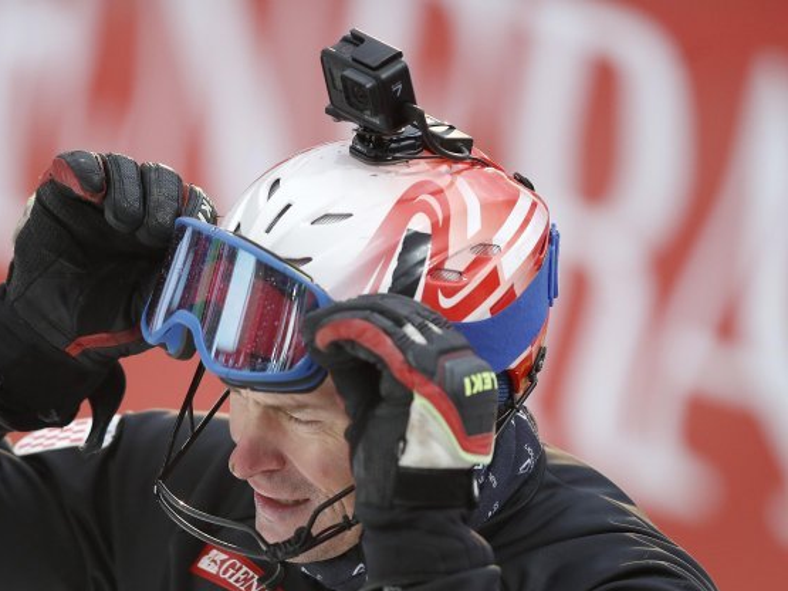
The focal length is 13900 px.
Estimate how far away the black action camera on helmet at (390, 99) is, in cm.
1004.4
